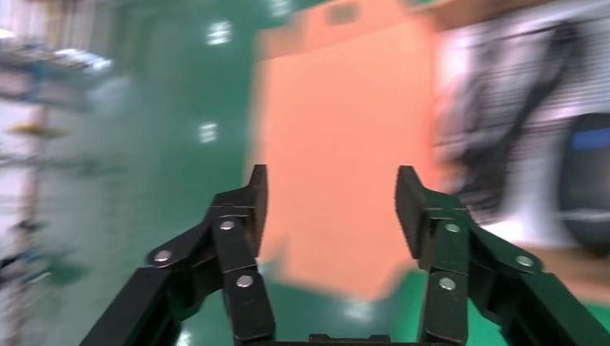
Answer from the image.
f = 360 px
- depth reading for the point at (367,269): 39.1 centimetres
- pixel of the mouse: (603,181)
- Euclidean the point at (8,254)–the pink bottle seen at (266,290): Not in the image
